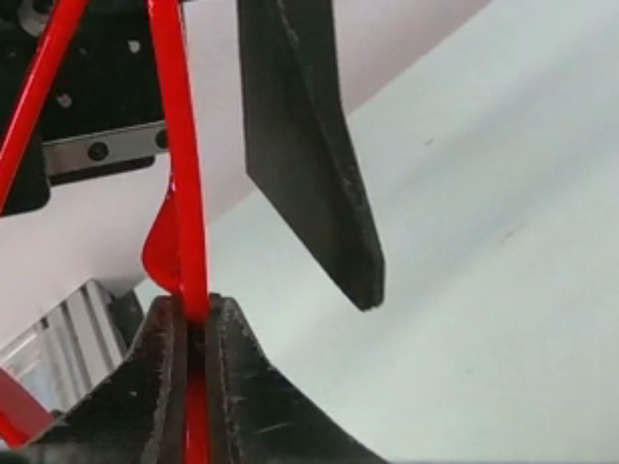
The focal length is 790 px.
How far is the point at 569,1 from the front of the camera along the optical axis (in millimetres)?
786

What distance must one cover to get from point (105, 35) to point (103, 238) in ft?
2.202

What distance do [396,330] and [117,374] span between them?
0.569 m

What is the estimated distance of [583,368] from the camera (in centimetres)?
56.9

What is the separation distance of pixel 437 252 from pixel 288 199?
0.502 metres

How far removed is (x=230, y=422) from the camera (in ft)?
0.284

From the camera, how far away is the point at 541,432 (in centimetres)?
55.6

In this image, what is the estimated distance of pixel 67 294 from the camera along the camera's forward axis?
882 mm

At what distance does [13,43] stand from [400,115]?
2.087 ft

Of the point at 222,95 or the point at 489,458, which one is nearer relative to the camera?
the point at 489,458

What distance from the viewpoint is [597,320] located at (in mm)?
586

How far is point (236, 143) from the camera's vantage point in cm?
85.9

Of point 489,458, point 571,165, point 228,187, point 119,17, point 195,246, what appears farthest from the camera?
point 228,187

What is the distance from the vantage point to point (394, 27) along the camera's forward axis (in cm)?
87.5

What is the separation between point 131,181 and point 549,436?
0.491 meters

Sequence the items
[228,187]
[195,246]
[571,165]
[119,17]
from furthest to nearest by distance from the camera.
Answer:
[228,187] > [571,165] > [119,17] > [195,246]

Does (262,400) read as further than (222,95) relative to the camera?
No

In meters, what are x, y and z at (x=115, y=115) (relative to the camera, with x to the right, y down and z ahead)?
(-0.056, -0.034, 0.223)

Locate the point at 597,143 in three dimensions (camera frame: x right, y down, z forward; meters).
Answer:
(0.233, -0.073, 0.674)

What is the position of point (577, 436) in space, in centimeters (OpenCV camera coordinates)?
(17.4, 13.5, 54.4)

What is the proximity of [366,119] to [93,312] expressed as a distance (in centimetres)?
35.9

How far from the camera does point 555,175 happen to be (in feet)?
2.216

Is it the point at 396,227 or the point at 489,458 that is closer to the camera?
the point at 489,458
